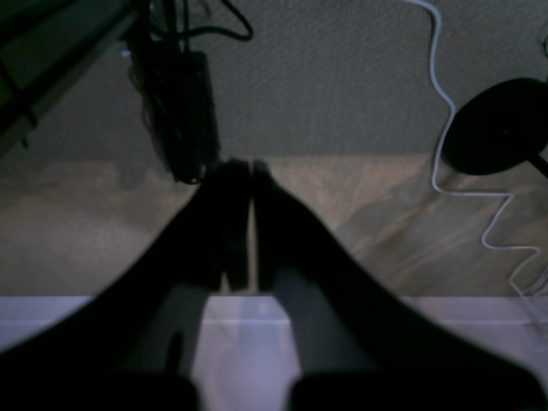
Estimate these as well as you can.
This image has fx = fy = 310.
Query: Tell me if pixel [411, 43] is farther away than pixel [99, 210]. (Y/N)
Result: N
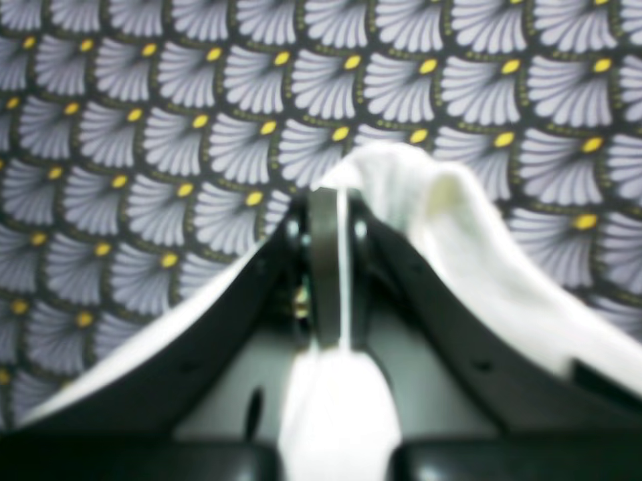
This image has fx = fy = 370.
Query: Tell me if pixel [88, 231] is farther away than pixel [358, 248]. (Y/N)
Result: Y
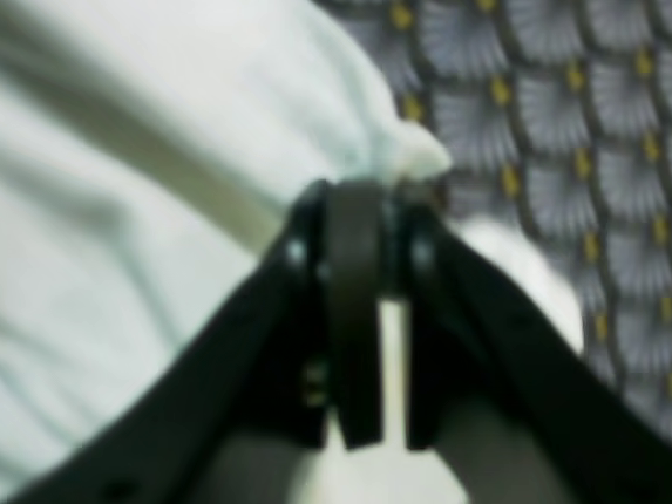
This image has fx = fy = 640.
Query: Tell me if pixel [475, 349] is farther away than pixel [579, 82]. (Y/N)
Result: N
